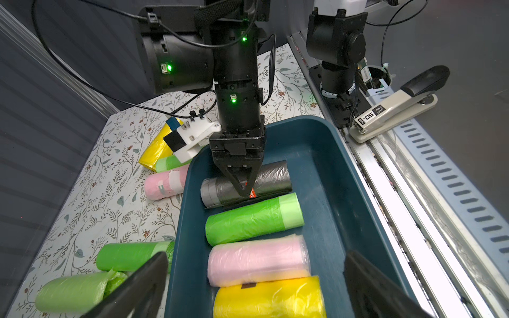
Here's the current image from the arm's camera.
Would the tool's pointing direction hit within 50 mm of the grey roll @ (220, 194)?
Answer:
nope
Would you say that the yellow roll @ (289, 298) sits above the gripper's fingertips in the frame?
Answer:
nope
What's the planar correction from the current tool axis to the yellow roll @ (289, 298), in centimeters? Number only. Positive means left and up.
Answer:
(-3.7, -12.5)
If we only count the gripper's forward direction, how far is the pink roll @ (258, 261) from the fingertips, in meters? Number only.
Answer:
0.078
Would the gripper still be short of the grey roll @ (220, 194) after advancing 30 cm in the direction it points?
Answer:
nope
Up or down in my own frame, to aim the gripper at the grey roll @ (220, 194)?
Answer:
down
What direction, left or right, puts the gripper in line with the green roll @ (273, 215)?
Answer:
right
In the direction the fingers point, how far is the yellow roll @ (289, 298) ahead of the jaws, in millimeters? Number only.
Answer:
45
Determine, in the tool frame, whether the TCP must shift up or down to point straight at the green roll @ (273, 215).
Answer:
down
